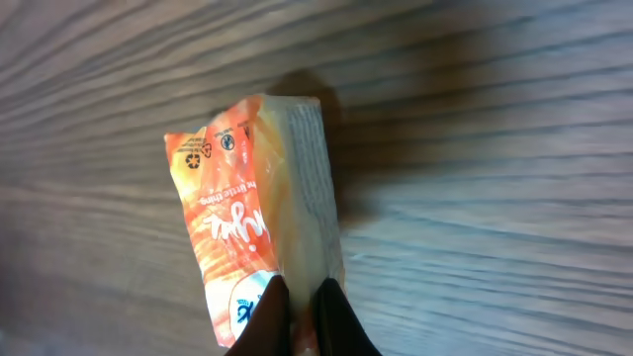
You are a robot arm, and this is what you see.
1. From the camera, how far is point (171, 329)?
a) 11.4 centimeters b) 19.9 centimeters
b
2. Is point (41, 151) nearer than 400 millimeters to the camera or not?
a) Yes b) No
a
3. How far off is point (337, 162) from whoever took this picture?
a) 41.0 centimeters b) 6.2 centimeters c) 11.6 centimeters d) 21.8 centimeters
c
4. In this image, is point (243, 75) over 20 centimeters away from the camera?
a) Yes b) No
b
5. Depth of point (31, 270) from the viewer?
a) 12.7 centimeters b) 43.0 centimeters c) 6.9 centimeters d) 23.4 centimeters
d
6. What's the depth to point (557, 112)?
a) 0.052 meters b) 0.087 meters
b
